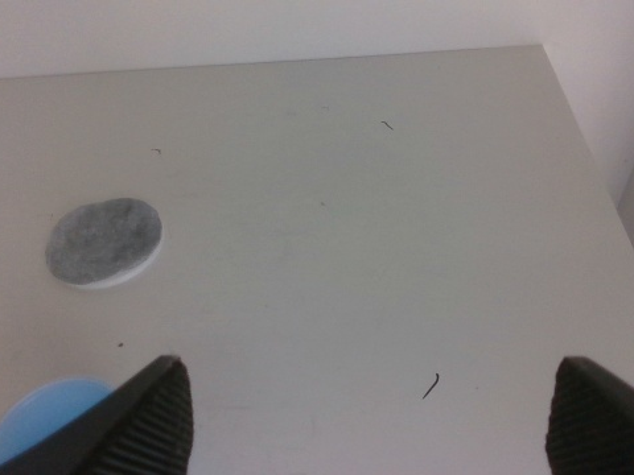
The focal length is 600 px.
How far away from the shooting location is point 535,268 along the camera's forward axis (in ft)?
1.353

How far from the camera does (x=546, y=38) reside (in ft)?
1.985

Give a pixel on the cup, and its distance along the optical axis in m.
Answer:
(45, 420), 0.300 m

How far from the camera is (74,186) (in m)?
0.520

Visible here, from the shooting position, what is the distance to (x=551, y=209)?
17.67 inches

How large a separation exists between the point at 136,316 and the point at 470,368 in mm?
229

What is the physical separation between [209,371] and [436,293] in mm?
160

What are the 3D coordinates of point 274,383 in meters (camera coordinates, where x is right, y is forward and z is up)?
(-0.027, 0.374, -0.091)

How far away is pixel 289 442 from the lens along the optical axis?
347 mm

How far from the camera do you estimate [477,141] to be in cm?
51.0

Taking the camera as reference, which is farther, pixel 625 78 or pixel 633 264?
pixel 625 78

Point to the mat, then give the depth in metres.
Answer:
(105,240), 0.468 metres

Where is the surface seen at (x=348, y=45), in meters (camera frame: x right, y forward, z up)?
(0.032, 0.611, 0.196)

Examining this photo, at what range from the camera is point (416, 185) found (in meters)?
0.480

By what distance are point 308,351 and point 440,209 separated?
15.8cm

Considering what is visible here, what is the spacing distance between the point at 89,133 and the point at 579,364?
54.6cm

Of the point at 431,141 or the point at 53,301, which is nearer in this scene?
the point at 53,301

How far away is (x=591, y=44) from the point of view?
23.98 inches

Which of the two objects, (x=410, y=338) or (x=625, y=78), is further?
(x=625, y=78)
